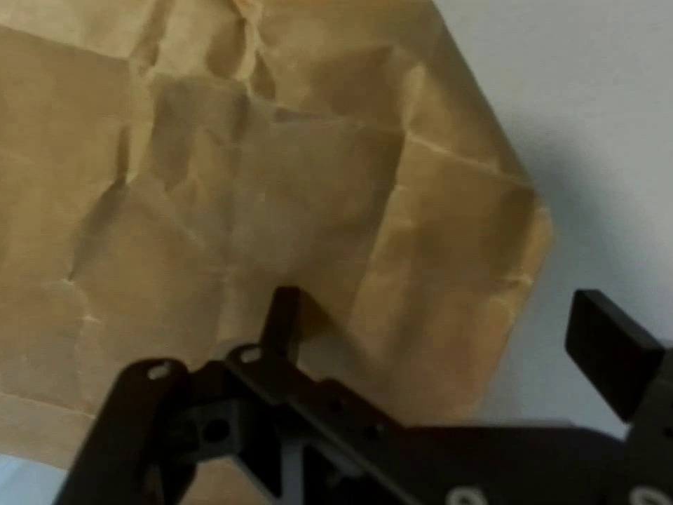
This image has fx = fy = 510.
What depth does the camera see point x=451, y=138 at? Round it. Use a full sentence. The camera sees point x=451, y=138 at a depth of 0.13m.
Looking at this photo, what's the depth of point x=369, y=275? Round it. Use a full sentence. Relative to the camera, point x=369, y=275 sits at a depth of 0.14m.
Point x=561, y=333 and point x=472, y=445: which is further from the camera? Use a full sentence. When point x=561, y=333 and point x=472, y=445 are compared by camera distance, the farther is point x=561, y=333.
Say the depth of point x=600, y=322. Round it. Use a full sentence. Looking through the camera, point x=600, y=322 is about 0.14m away.
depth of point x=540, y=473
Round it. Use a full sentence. Point x=540, y=473 is at a depth of 0.08m.
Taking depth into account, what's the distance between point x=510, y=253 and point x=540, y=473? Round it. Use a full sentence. Measured in 3D, the distance from point x=510, y=253 to point x=540, y=473 is 0.06m.
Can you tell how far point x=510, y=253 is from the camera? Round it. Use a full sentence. The distance from the camera to point x=510, y=253 is 0.14m.
